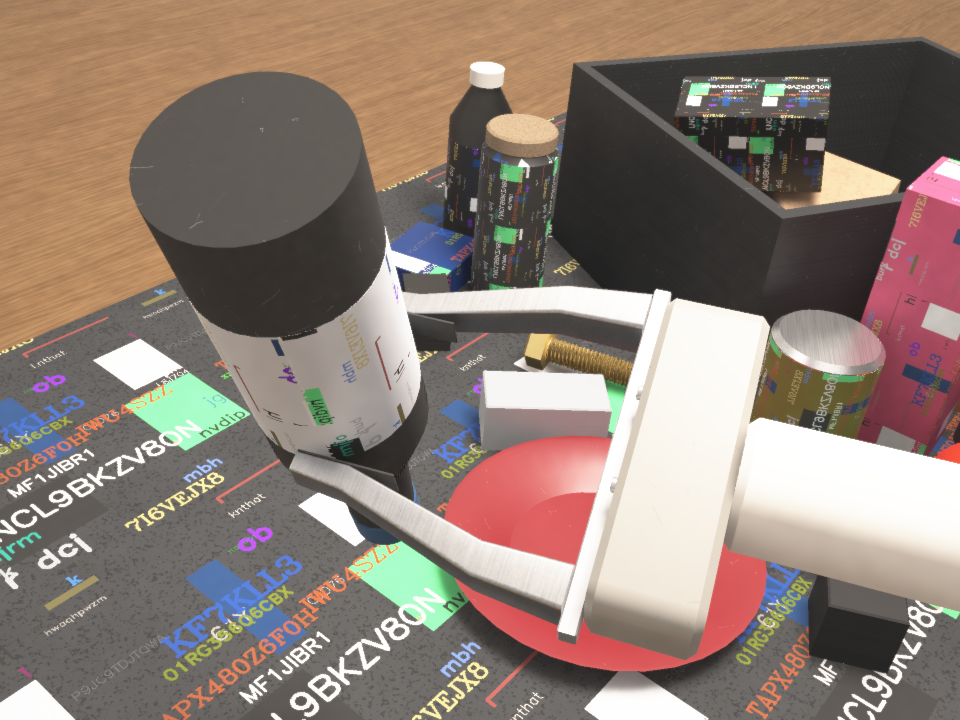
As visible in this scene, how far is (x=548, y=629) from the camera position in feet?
1.929

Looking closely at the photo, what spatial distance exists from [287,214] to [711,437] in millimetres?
150

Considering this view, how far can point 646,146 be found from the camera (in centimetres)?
81.9

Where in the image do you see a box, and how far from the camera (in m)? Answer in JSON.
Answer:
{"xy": [760, 127], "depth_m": 0.840}

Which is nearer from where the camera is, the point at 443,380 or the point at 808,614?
the point at 808,614

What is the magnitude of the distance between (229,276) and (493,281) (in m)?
0.618

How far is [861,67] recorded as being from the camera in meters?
1.025

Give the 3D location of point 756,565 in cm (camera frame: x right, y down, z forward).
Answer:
(17.0, 12.6, 63.5)

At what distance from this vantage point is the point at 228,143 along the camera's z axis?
10.51 inches

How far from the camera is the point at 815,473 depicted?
307 millimetres

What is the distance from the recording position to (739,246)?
73.1cm

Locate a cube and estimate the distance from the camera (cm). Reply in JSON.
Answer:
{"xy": [855, 624], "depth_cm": 57.9}

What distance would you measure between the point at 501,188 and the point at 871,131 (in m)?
0.480

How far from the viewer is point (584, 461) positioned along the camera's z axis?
71.0cm

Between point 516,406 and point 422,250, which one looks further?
point 422,250

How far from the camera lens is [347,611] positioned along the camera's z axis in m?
0.603

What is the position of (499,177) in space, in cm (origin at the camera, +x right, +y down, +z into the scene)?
(1.5, -14.4, 81.8)

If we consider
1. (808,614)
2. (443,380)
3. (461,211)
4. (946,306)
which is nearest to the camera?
(808,614)

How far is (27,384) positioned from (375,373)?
1.727ft
